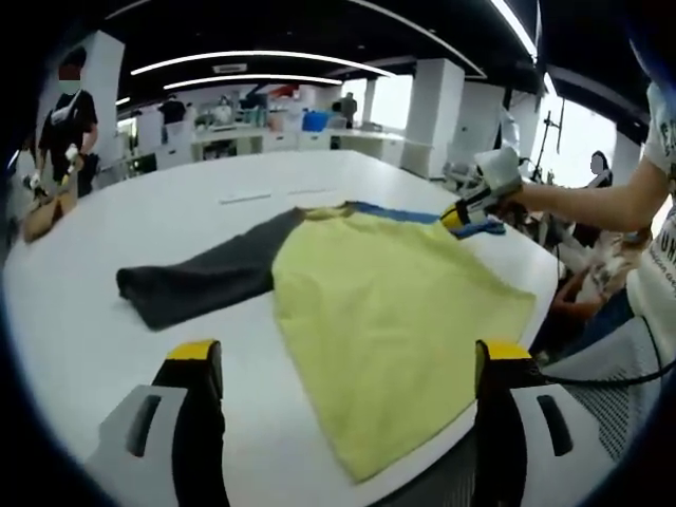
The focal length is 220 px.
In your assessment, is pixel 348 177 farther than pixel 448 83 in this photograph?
No

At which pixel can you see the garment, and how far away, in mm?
(391,306), 268 mm

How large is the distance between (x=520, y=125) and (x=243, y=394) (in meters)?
4.791

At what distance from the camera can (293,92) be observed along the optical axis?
4.808 m

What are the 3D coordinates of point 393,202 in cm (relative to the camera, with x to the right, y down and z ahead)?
(12.1, -12.7, 57.2)

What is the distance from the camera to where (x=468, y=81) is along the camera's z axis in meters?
3.036

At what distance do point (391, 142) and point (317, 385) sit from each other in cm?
311.3

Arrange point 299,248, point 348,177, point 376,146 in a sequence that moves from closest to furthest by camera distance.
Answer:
point 299,248
point 348,177
point 376,146

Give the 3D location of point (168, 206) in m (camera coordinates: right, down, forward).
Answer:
(-0.459, -0.113, 0.432)

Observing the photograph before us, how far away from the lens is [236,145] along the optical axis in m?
3.950

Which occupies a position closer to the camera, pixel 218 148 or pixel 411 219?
pixel 411 219

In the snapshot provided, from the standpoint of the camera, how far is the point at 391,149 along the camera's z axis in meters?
2.842

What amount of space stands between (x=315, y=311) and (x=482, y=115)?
185.46 inches

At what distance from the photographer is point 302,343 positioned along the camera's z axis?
0.702 ft

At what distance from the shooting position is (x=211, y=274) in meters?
0.260

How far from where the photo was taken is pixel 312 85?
5023mm

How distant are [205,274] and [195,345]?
0.211 m

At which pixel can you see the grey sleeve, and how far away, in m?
(201, 280), 0.250 m

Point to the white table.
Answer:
(95, 306)

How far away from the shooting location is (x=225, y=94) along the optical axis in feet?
13.778
